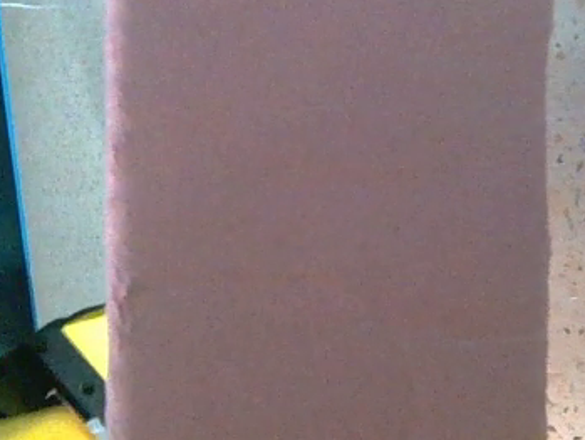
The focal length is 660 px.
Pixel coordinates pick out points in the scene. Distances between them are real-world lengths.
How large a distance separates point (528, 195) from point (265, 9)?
2.9 cm

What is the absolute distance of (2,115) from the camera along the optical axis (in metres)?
0.70

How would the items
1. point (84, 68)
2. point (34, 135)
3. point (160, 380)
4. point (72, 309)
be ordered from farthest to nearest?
point (34, 135) → point (72, 309) → point (84, 68) → point (160, 380)

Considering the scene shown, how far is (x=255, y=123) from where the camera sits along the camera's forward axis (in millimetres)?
58

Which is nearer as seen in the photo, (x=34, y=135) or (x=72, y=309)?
(x=72, y=309)

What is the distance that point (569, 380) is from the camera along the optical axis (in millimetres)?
127

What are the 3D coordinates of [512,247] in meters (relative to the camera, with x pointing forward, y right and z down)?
(0.059, 0.020, 0.003)

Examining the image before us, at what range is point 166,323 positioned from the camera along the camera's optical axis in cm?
5.6

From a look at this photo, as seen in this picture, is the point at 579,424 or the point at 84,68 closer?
the point at 579,424

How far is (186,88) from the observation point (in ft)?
0.19

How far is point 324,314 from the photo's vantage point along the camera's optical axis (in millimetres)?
57

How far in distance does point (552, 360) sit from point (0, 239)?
67.3cm

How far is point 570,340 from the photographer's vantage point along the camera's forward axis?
0.13 meters

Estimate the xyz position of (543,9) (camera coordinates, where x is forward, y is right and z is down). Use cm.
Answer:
(6.0, 2.3, -1.9)

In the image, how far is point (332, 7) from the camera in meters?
0.06

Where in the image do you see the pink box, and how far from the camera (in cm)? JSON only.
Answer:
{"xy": [329, 227], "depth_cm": 5.7}

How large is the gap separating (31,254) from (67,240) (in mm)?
157

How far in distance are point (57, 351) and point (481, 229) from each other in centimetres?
25.0
